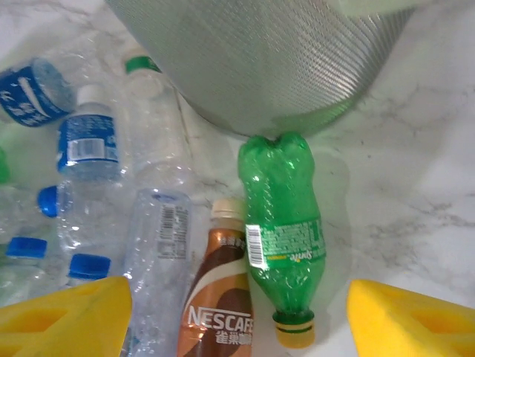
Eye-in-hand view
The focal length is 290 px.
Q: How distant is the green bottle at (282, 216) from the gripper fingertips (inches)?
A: 4.8 inches
